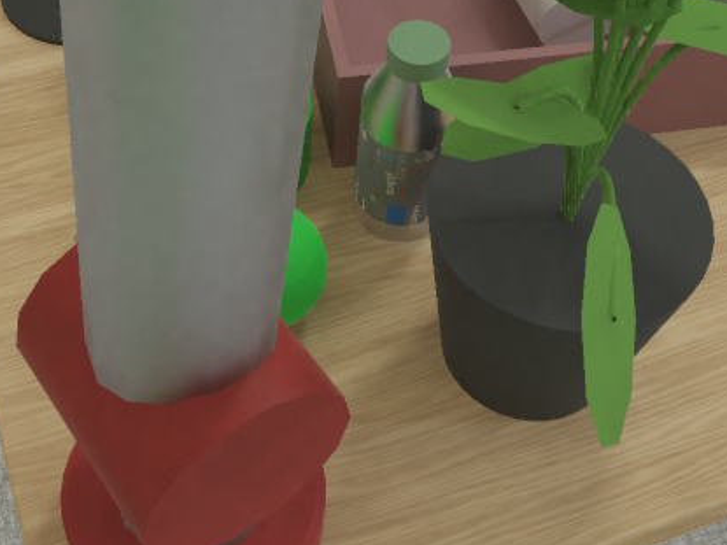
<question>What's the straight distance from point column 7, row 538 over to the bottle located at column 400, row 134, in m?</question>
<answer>1.092</answer>
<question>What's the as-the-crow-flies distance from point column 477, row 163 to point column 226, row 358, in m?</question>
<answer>0.199</answer>
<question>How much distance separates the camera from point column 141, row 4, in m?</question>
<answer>0.275</answer>
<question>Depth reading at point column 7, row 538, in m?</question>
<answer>1.495</answer>
